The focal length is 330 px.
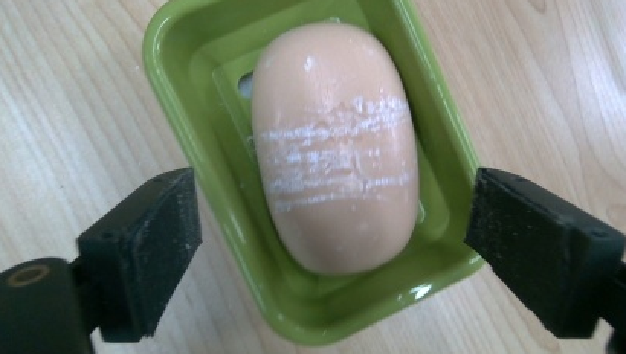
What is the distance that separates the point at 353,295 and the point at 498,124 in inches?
4.06

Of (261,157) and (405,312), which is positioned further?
(405,312)

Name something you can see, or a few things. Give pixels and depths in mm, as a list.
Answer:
- green soap dish (176,77): 115 mm

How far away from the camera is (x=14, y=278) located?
0.193 ft

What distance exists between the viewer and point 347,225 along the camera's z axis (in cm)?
11.2

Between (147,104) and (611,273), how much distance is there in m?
0.16

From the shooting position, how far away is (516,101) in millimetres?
153

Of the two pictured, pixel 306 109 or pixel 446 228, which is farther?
pixel 446 228

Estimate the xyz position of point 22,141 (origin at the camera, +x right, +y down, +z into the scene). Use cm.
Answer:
(-12.2, -1.5, 13.9)

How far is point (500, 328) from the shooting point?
6.17 inches

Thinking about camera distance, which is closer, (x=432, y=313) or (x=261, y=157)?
(x=261, y=157)

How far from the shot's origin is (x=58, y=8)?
0.14m

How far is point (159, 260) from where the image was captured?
0.238ft

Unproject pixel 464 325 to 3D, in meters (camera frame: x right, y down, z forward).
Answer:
(0.071, 0.070, 0.155)

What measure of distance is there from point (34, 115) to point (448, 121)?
0.546ft

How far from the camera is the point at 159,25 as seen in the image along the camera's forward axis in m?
0.11

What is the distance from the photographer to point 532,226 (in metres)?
0.07

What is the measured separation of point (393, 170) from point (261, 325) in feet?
0.30
